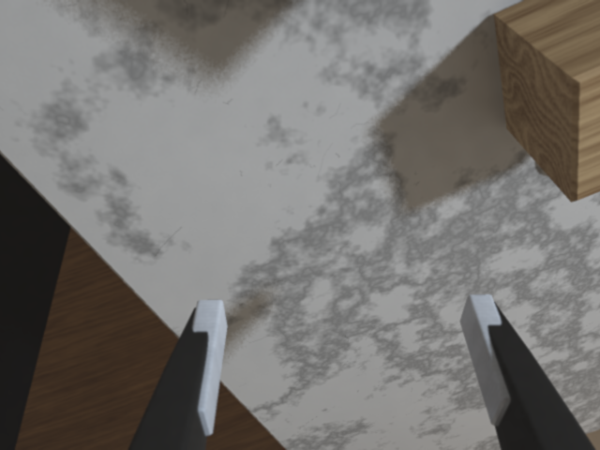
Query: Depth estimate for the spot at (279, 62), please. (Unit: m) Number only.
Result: 0.132
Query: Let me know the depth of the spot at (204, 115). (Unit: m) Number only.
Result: 0.139
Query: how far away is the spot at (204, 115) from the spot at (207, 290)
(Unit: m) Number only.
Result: 0.074
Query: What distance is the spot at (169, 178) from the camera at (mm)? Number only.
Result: 151
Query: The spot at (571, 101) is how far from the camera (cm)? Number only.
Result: 10.7
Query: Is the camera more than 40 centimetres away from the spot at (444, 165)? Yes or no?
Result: no
